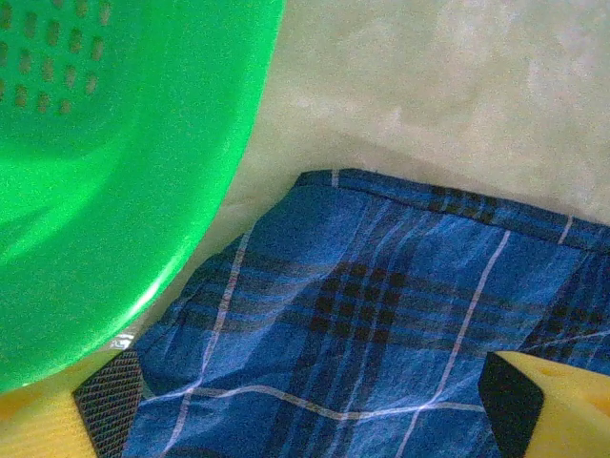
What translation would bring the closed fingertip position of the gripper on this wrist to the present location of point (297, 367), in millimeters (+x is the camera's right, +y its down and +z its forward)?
(-4, 33, 73)

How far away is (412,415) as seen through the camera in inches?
7.85

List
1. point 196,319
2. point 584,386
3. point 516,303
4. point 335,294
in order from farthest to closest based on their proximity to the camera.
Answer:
point 516,303 > point 335,294 > point 196,319 > point 584,386

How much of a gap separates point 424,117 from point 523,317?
117 millimetres

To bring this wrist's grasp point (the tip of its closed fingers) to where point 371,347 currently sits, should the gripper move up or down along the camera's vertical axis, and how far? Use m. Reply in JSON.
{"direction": "down", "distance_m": 0.025}

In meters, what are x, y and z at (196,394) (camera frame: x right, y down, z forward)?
(-0.046, 0.071, 0.159)

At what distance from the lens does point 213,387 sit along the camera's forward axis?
16.0 centimetres

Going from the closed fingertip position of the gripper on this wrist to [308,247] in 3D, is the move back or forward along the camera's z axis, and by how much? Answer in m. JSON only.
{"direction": "forward", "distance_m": 0.049}

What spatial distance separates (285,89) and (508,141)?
10.8cm

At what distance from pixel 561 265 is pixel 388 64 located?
13.4 centimetres

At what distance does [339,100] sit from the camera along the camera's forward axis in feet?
0.50

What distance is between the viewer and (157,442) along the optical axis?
0.525 feet

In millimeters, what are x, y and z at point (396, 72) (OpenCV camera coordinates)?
(38, -65, 156)

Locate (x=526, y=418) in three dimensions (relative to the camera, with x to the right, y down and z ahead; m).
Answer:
(0.048, 0.041, 0.081)

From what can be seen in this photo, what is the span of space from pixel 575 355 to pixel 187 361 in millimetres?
214

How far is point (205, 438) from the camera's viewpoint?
0.17 metres

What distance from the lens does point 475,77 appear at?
16.3cm

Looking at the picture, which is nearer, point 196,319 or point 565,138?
point 196,319

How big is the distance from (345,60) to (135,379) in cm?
13.4

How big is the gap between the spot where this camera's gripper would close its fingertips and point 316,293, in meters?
0.07

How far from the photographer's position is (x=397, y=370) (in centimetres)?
17.8

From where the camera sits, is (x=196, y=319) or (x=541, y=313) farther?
(x=541, y=313)

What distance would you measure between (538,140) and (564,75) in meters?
0.03

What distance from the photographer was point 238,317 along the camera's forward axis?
5.69 inches

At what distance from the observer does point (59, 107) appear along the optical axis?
0.401 feet

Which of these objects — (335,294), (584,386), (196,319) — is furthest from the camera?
(335,294)

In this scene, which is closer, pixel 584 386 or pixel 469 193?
pixel 584 386
